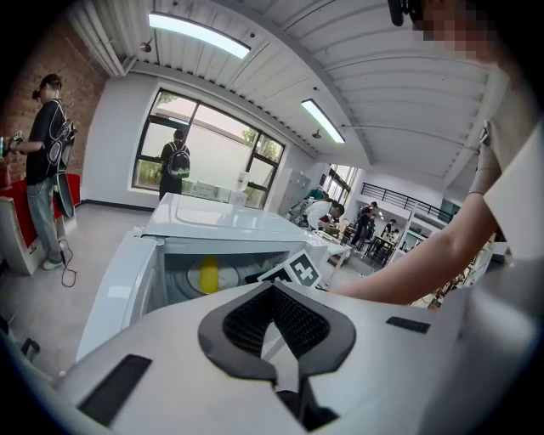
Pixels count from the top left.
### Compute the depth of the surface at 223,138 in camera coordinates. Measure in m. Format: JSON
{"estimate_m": 2.77}

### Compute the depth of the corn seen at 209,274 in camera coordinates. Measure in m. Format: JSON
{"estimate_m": 0.35}

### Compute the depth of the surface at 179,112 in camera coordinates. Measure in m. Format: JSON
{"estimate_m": 1.96}

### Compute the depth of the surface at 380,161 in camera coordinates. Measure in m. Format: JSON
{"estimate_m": 2.58}

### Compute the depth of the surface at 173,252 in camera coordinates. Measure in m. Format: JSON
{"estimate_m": 0.17}

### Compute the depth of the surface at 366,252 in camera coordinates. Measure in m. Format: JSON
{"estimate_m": 3.70}

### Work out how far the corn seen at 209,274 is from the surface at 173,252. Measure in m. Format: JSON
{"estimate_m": 0.21}

